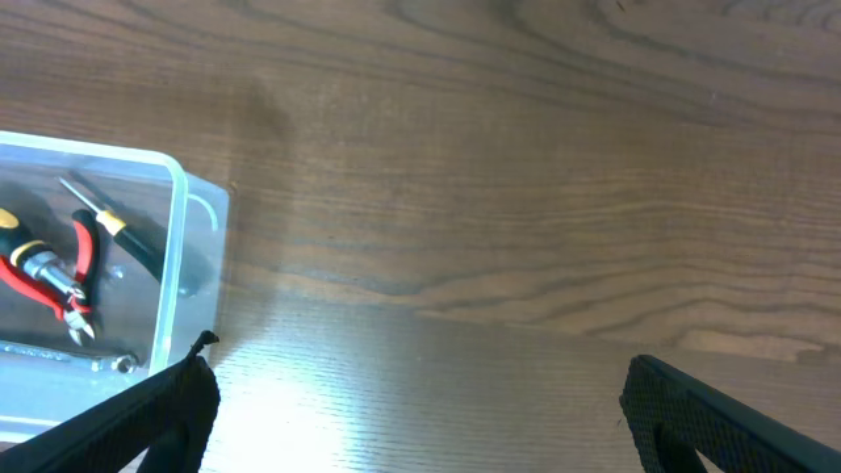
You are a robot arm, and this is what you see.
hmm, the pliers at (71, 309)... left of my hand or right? left
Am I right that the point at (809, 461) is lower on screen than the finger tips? yes
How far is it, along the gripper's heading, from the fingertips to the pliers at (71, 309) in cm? 21.0
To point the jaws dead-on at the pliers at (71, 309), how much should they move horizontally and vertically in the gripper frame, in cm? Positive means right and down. -27.9, 12.4
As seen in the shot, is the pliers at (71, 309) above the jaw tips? yes
